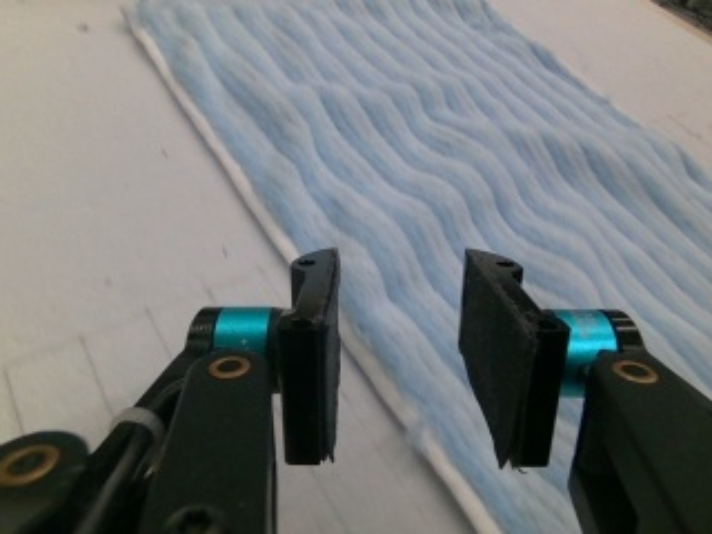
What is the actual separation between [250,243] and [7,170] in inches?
3.59

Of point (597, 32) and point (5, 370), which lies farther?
point (597, 32)

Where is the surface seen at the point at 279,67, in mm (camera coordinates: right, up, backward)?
(-41, 106, -256)

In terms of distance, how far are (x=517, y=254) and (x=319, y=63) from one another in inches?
6.03

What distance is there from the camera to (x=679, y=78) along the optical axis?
0.381 metres

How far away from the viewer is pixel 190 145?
0.666 feet

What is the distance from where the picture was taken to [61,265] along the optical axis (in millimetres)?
154

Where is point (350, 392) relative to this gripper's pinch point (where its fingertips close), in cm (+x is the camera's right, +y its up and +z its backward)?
(-1.1, -3.2, -3.6)

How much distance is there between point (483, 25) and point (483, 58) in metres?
0.055

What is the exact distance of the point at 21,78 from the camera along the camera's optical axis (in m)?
0.205

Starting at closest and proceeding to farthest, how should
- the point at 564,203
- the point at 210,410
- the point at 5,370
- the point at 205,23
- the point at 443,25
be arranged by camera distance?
the point at 210,410 < the point at 5,370 < the point at 564,203 < the point at 205,23 < the point at 443,25

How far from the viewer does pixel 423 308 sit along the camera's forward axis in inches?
6.98

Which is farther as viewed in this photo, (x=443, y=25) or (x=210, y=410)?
(x=443, y=25)

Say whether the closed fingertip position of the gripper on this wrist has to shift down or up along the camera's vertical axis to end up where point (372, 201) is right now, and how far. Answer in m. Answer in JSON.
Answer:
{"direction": "up", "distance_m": 0.035}

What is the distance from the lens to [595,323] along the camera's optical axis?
0.265 feet

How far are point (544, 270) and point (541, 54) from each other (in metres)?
0.215

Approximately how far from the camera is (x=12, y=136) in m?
0.183

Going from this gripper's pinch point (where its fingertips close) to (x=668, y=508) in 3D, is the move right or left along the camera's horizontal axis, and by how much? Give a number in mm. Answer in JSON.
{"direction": "right", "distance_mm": 23}

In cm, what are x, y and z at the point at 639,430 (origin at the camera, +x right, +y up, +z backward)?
(3.4, -2.0, -5.8)

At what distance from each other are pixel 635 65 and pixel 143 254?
15.39 inches

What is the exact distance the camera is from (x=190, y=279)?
0.162 metres

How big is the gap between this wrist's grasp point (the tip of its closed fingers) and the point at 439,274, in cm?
8.0

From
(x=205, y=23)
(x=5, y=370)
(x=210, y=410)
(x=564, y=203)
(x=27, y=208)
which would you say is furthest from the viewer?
(x=205, y=23)

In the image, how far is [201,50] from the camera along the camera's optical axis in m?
0.250

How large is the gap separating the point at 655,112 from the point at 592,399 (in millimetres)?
338

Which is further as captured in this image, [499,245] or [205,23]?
[205,23]

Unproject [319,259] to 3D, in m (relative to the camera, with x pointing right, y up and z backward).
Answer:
(-0.008, 0.002, -0.101)
